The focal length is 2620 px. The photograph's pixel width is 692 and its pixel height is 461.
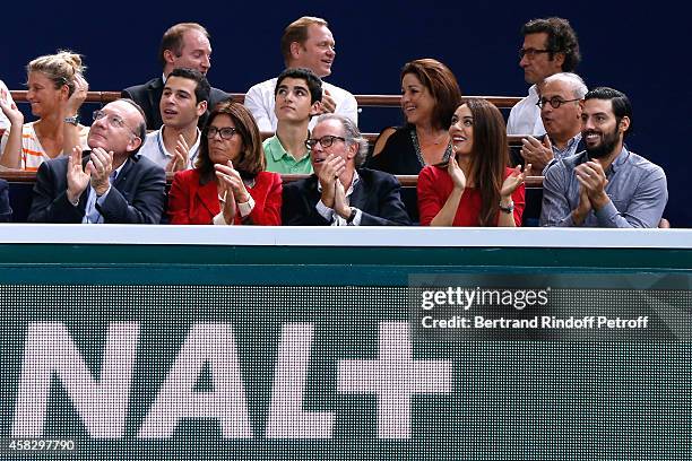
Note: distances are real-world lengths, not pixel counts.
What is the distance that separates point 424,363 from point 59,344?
88 cm

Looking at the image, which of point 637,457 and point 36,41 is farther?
point 36,41

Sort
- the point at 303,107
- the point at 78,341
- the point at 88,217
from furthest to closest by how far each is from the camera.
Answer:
1. the point at 303,107
2. the point at 88,217
3. the point at 78,341

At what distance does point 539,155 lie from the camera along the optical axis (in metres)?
12.4

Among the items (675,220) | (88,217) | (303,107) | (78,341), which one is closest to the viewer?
(78,341)

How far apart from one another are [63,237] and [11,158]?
22.4 feet

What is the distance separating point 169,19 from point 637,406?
41.7ft

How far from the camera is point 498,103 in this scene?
1652cm

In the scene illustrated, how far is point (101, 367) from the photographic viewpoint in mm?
6266

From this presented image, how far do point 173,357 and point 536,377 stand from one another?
2.89 ft

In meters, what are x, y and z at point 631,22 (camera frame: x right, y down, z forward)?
(2.04, -1.49, 18.75)

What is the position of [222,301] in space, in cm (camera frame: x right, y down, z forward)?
(-30, 17, 628)

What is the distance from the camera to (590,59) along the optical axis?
1867 centimetres

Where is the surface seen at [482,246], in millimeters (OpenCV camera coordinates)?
(323, 39, 6215)

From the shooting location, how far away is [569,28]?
1478cm

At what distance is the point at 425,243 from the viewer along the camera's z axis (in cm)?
622

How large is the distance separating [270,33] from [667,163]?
3.14m

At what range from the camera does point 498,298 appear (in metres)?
6.29

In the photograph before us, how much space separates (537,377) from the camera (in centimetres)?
636

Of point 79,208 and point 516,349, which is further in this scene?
point 79,208

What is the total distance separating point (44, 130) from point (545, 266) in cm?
755

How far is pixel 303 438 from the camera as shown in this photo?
630 centimetres
